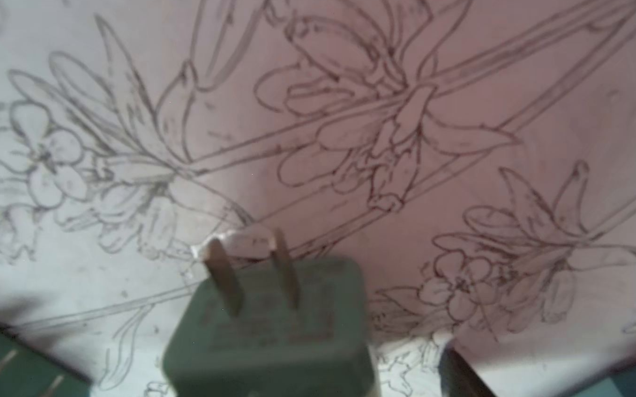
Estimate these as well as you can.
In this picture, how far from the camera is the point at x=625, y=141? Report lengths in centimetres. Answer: 6.1
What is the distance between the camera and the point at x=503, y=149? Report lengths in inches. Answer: 2.5
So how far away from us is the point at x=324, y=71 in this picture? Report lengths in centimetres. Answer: 6.0
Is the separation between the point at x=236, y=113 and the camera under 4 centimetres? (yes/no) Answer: No
